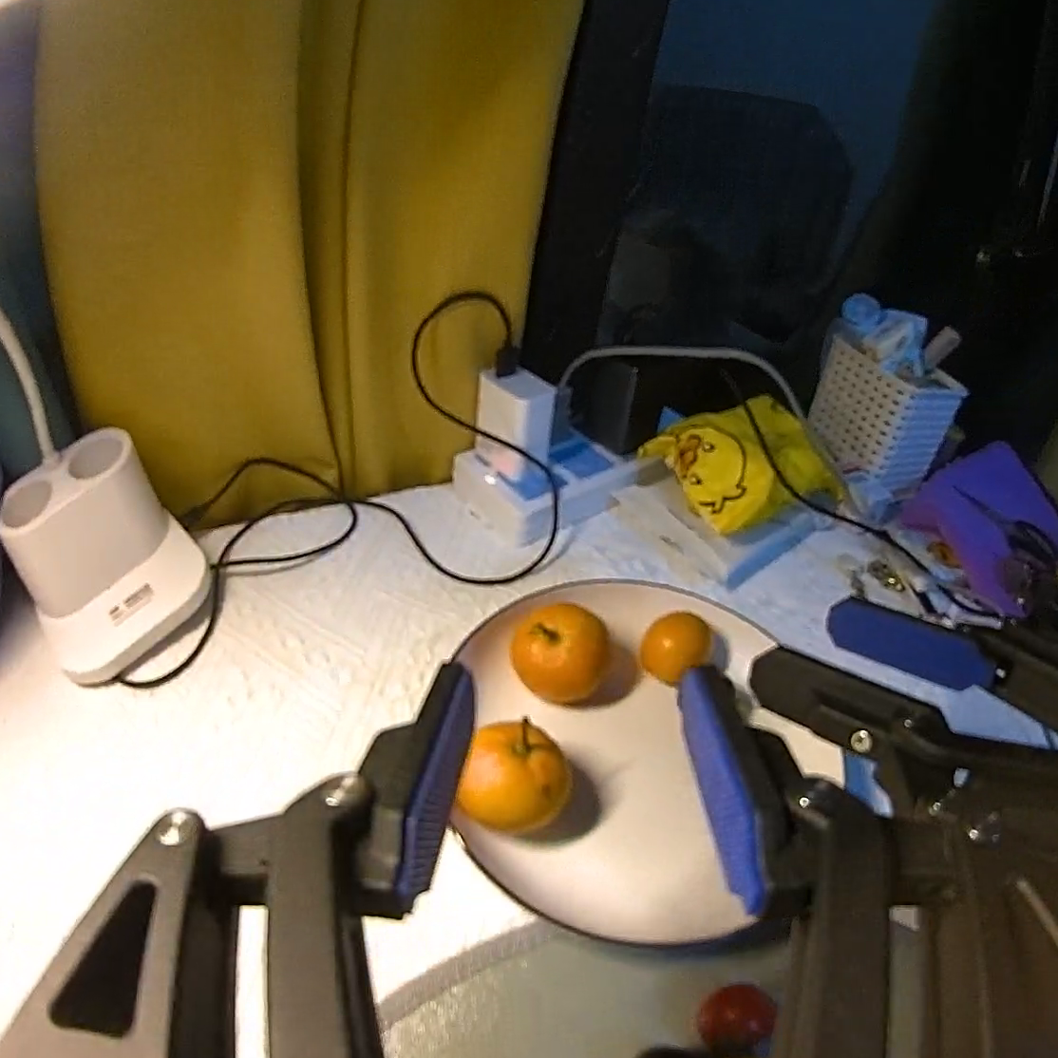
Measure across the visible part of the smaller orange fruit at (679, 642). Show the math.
Actual size ~ 3.6 cm
Opposite edges: (643, 667), (707, 624)
Apparent size = sqrt((707 - 643)**2 + (667 - 624)**2) = 77 px
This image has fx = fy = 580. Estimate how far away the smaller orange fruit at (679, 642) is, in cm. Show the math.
Distance from the camera = focal length * actual size / apparent size = 580 * 3.6 / 77 = 27.1 cm
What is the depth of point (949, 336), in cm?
38.5
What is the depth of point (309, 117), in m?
0.19
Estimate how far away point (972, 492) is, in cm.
41.4
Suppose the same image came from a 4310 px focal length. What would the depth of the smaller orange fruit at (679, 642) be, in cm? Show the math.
Distance from the camera = focal length * actual size / apparent size = 4310 * 3.6 / 77 = 201.5 cm
